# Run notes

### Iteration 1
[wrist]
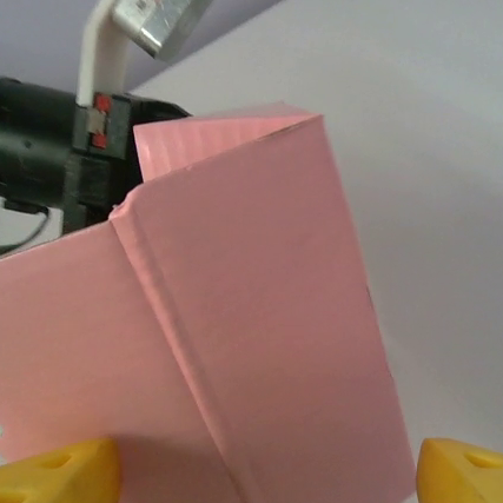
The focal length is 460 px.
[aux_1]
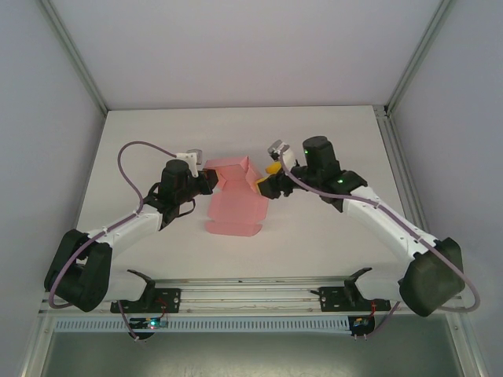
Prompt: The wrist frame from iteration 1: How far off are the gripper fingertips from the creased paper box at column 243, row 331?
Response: 2.6 cm


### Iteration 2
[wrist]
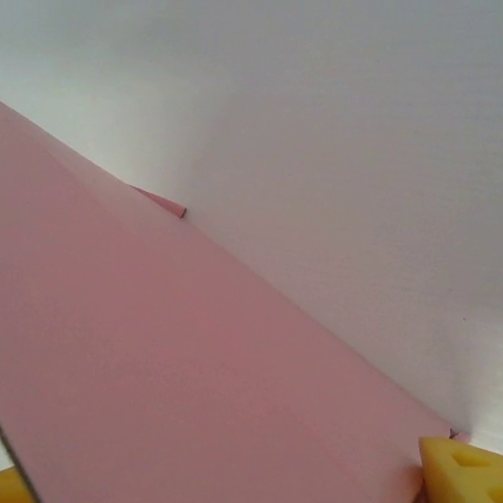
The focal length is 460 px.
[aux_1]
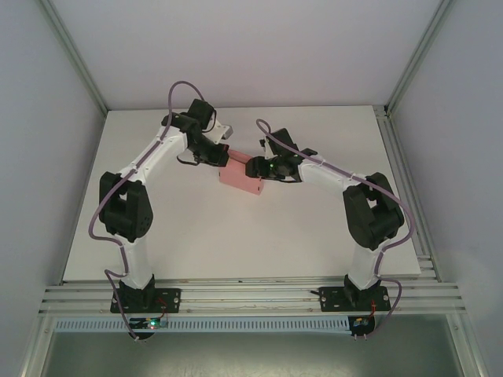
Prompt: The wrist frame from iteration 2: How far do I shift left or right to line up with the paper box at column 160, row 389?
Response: 1.7 cm left

